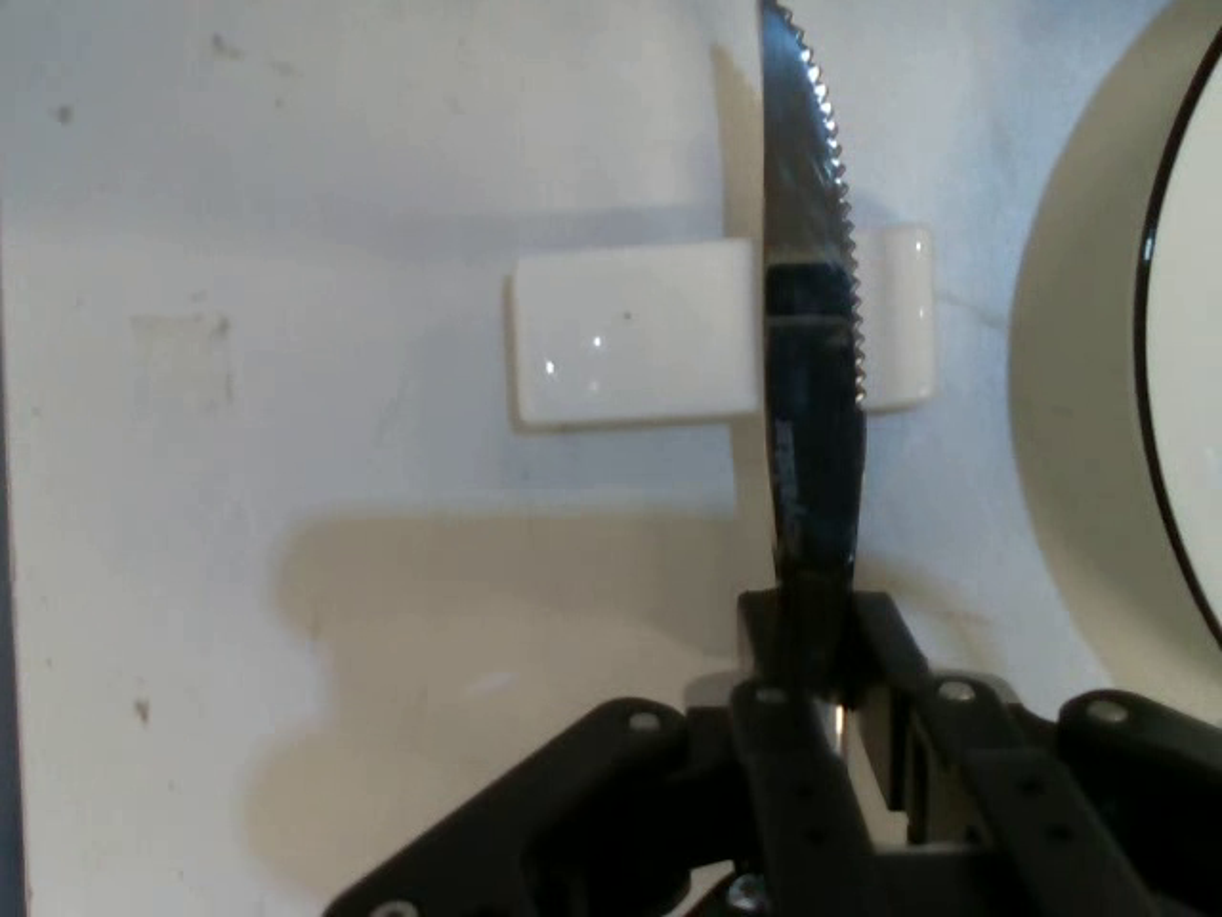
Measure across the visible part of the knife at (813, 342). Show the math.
Physical size ≈ 1.4 cm
Edges: (764, 344), (859, 342)
Size in the image = √((859 - 764)² + (344 - 342)²) = 95 px
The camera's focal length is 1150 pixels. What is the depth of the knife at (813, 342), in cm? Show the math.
Depth = focal length · physical size / size in the image = 1150 · 1.4 / 95 = 16.9 cm
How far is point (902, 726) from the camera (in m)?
0.144
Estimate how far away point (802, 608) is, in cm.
17.3
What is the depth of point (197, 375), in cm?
22.4
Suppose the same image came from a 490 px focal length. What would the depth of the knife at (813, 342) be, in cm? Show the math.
Depth = focal length · physical size / size in the image = 490 · 1.4 / 95 = 7.2 cm
